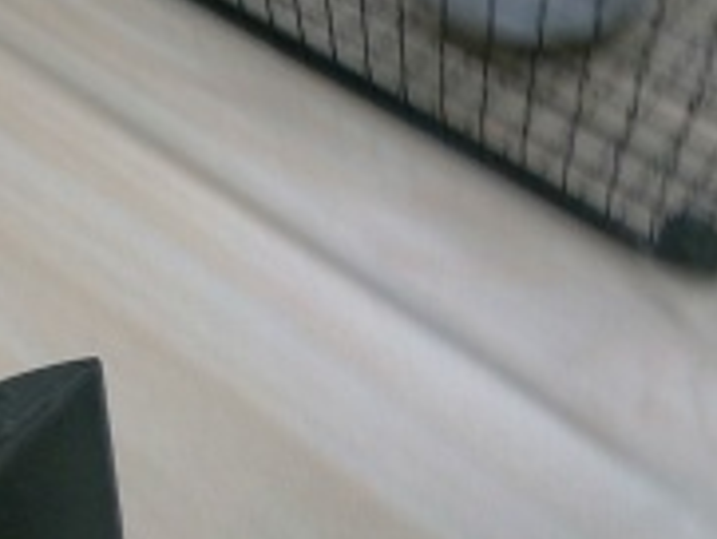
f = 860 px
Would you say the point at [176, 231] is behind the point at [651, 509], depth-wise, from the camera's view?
Yes
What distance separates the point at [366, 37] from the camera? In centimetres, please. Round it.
28cm
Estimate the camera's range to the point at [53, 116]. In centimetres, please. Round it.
27cm
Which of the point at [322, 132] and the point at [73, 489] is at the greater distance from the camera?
The point at [322, 132]
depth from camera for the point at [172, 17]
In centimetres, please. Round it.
29cm
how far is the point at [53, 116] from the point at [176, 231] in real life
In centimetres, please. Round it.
6cm
